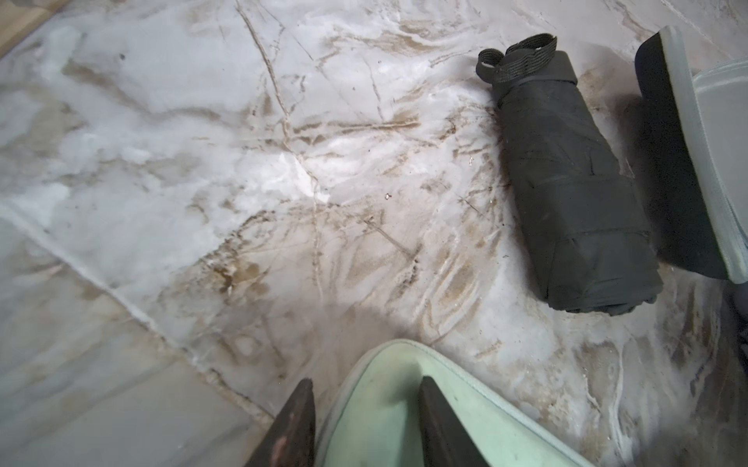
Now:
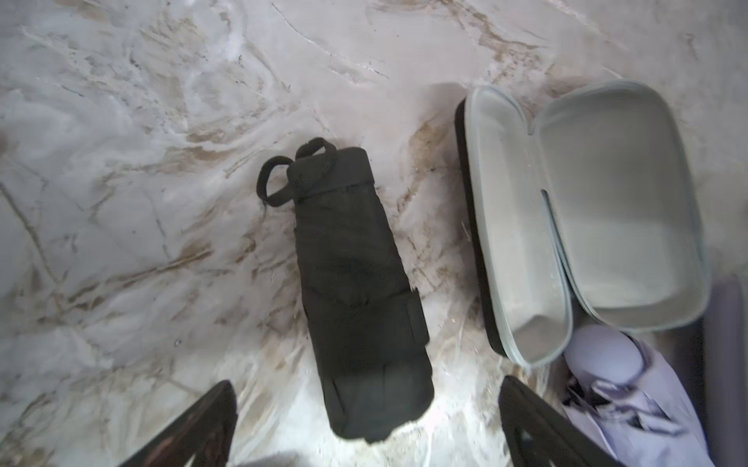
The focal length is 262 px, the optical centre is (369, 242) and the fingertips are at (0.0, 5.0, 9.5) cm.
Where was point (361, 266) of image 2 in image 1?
[590, 143]
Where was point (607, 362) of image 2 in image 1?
out of view
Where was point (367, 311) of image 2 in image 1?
[603, 180]
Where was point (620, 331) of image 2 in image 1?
out of view
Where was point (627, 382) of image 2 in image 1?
out of view
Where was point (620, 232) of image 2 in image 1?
out of view
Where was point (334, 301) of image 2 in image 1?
[568, 167]
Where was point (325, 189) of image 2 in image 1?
[542, 78]
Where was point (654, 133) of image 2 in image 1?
out of view
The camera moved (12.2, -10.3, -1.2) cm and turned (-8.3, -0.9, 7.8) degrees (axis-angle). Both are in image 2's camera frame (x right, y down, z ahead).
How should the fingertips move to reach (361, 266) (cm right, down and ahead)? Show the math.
Same point in image 1: (590, 143)
Lens distortion: small
Without the rotation = (590, 143) rotated by (8.3, 0.9, -7.8) degrees = (595, 62)
Shift in x = 595 - 361 = 234 px
Pixels from centre = 595 - 369 = 226 px
Depth = (focal length * move right - pixels from centre * move ahead) / shift = (262 * 12.2 - 226 * (-1.2)) / 234 = (3196.4 - (-271.2)) / 234 = 3467.6 / 234 = 14.8 cm
Right of the camera ≈ -0.5 cm
Down from the camera ≈ 1.2 cm
From the fingertips = (right, down, depth) - fingertips = (-0.5, 1.2, 14.8) - (0.0, 5.0, 9.5) = (-0.5, -3.8, 5.3) cm
Is that point where the fingertips would close? no
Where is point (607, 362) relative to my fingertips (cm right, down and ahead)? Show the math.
Same point in image 1: out of view, so can't triangulate
Depth ≈ 17.3 cm
Right of the camera ≈ 15.8 cm
Down from the camera ≈ 7.4 cm
From the fingertips = (right, down, depth) - fingertips = (15.8, 7.4, 17.3) - (0.0, 5.0, 9.5) = (15.8, 2.4, 7.8) cm
Is that point where the fingertips would close? no
